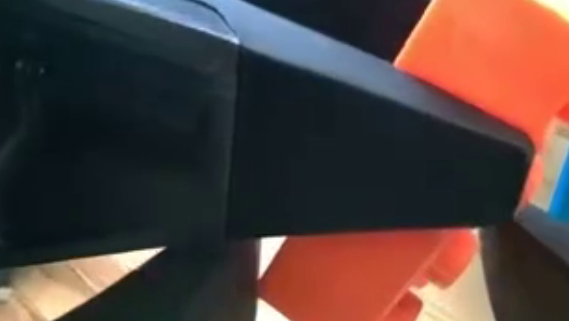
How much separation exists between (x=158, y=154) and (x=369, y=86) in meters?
0.030

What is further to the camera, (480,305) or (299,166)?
(480,305)

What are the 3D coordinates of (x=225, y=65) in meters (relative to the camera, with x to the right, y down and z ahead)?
(-0.007, -0.012, 0.076)

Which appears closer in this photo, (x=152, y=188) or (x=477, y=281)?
(x=152, y=188)

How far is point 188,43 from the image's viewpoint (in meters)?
0.075

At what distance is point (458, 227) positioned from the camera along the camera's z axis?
8.6cm

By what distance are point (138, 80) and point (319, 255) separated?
41 millimetres

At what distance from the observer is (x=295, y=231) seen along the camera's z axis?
0.087m

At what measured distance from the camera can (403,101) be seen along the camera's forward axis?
0.077m

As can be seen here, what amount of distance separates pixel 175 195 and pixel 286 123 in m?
0.020

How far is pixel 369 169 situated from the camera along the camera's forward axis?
0.266ft

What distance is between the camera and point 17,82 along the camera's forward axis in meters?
0.086

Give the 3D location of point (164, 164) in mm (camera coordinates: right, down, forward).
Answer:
(-16, 0, 84)

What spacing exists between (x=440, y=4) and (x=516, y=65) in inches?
0.52

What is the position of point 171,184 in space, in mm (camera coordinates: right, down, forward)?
(-16, 3, 86)

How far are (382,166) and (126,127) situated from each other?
3.5 centimetres

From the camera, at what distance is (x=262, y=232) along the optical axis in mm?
87

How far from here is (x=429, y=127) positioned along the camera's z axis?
78 millimetres

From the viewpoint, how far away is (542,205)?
1.240ft

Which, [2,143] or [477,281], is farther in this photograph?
[477,281]

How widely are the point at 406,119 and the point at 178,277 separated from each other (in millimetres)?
35
